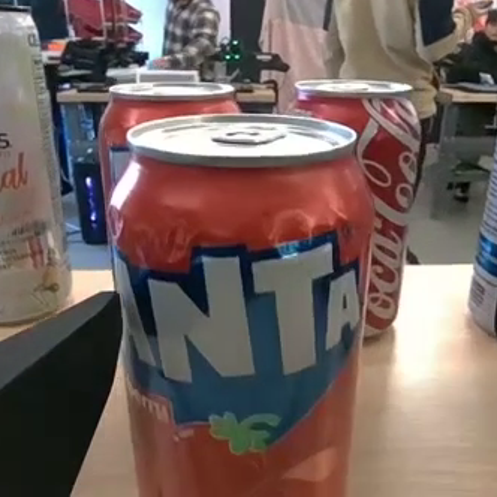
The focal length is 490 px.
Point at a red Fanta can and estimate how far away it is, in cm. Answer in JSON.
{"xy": [241, 210], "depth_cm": 9.2}
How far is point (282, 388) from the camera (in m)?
0.104
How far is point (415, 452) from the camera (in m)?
0.180
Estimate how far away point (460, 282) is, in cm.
31.1
